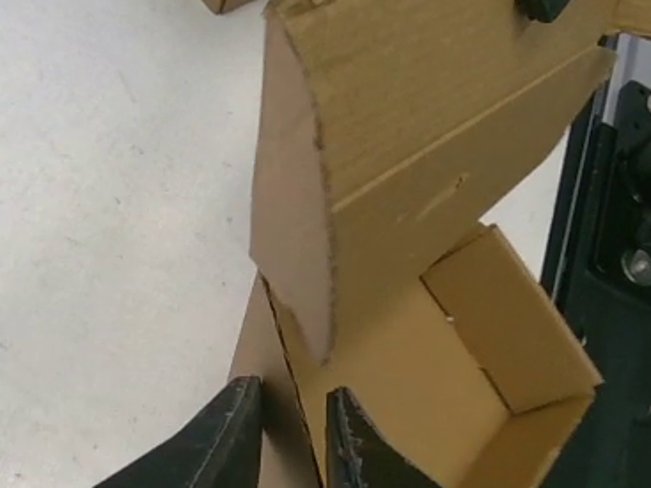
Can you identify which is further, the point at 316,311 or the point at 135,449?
the point at 135,449

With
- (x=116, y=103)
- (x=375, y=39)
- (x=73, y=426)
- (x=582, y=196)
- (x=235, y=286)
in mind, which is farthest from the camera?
(x=582, y=196)

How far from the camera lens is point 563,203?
515mm

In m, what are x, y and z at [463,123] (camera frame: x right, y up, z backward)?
(0.033, 0.028, -0.171)

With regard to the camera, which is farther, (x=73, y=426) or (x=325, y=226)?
(x=73, y=426)

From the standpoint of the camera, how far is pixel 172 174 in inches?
16.47

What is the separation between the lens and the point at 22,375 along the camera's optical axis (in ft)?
1.113

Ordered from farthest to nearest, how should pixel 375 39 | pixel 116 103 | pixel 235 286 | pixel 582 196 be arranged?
pixel 582 196 → pixel 116 103 → pixel 235 286 → pixel 375 39

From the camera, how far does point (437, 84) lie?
0.154 metres

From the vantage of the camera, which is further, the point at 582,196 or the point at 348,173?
the point at 582,196

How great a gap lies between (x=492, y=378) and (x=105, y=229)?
22.3 cm

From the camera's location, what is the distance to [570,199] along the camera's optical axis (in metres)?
0.518

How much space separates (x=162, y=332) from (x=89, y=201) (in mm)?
86

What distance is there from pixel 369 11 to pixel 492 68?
0.055m

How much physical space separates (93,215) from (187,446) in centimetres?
31.2

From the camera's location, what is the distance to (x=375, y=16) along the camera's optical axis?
0.130 m

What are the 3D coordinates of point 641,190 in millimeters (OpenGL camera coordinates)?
(235, 39, -527)

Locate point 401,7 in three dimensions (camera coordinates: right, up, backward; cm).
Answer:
(1.4, 4.4, -13.6)

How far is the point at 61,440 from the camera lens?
1.086 feet

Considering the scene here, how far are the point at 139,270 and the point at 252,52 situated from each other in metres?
0.180

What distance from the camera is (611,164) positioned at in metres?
0.545

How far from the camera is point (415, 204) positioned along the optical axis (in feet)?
0.573

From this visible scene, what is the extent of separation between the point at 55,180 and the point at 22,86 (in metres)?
0.064
